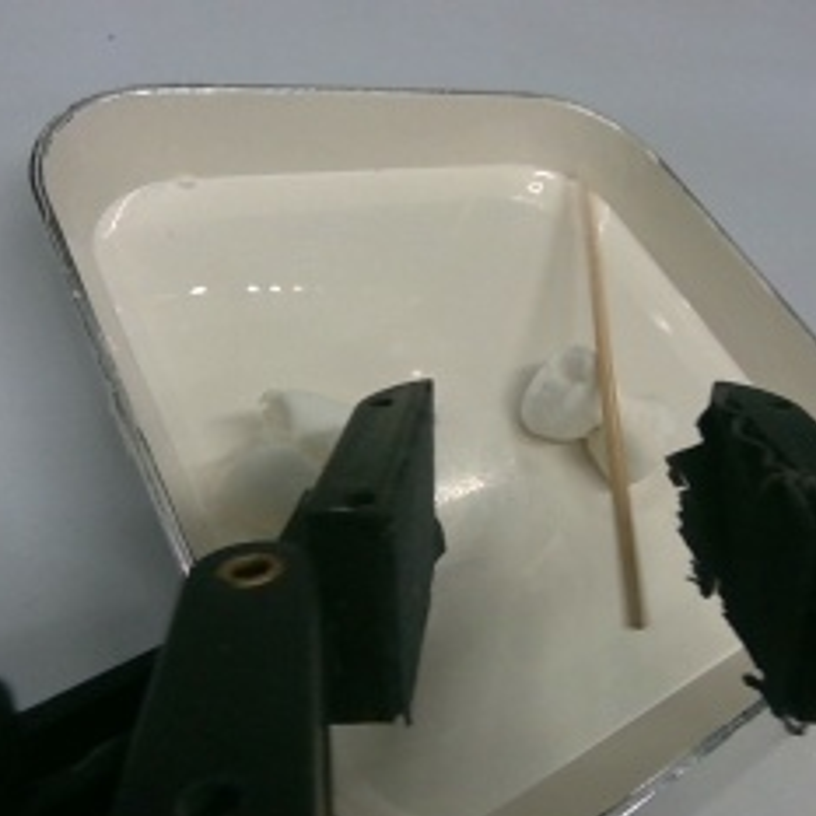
<question>I'd like to know the width of the white marshmallow located at 558,397.</question>
<answer>0.015 meters</answer>
<question>How far is the white marshmallow located at 558,397 from where the picture was taken?</question>
<answer>0.148 meters</answer>
<question>Where along the depth axis is the tray located at 323,236, counting from the camera?</question>
<answer>0.165 meters</answer>
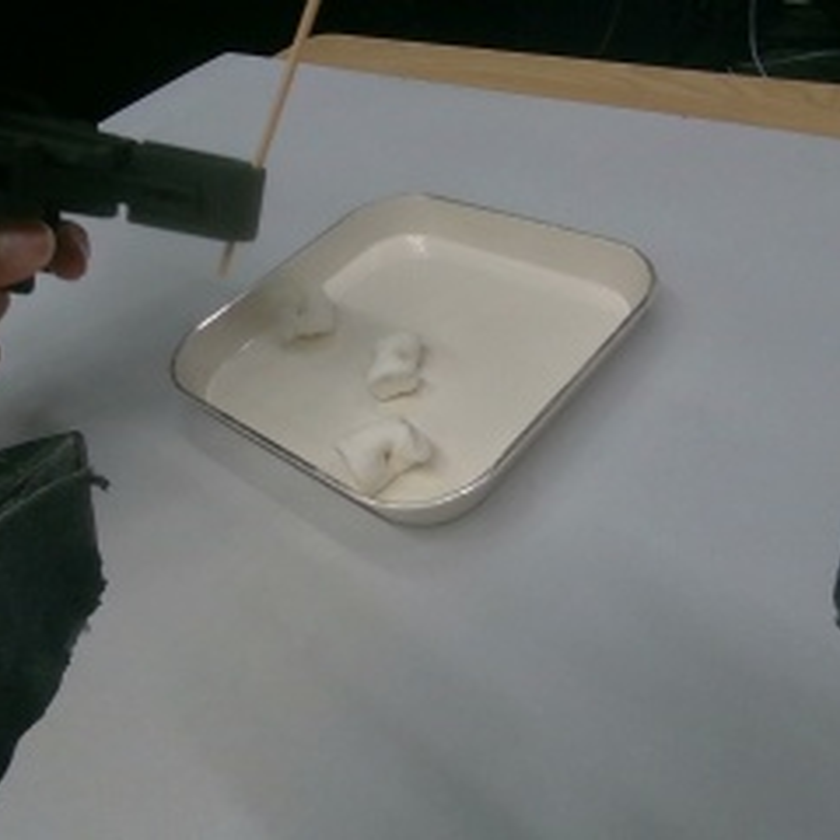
<question>How far is the white marshmallow located at 386,446 from where the picture was taken?</question>
<answer>0.251 meters</answer>
<question>Where along the depth axis is the tray located at 519,295, counting from the camera?</question>
<answer>0.312 meters</answer>
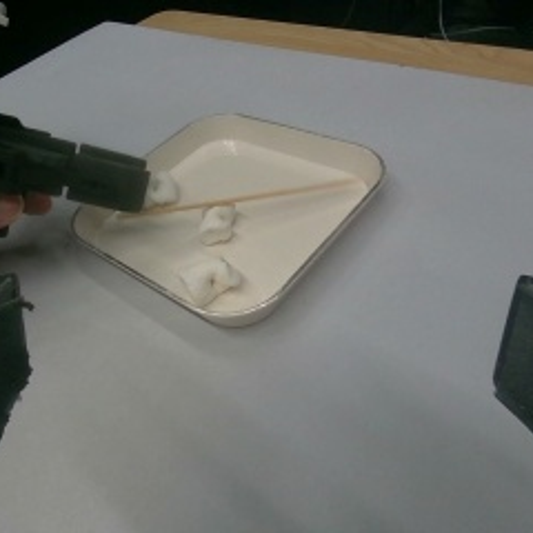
<question>How far is the white marshmallow located at 209,278 from where the picture was taken?</question>
<answer>0.246 meters</answer>
<question>Where along the depth axis is the thin wooden stick located at 316,187, counting from the camera?</question>
<answer>0.296 meters</answer>
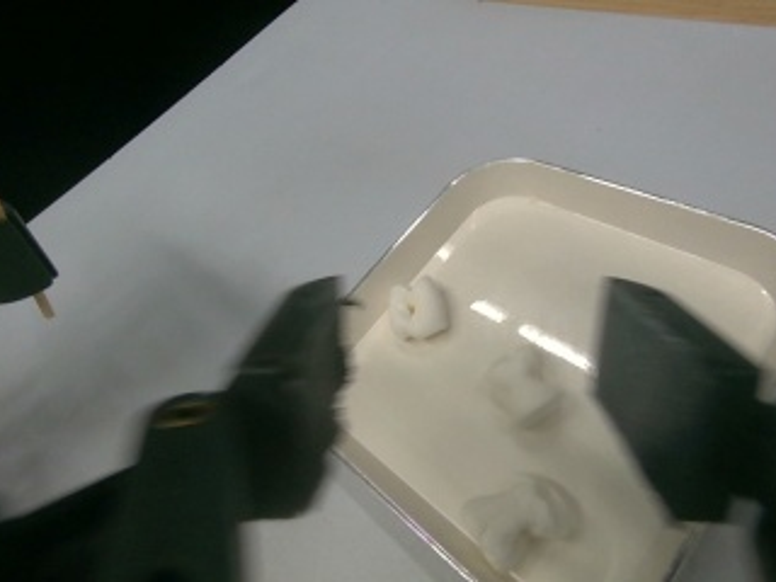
<question>How far is the white marshmallow located at 418,306 from where the picture was taken?</question>
<answer>0.219 meters</answer>
<question>Where along the depth axis is the tray located at 532,229, counting from the camera?</question>
<answer>0.236 meters</answer>
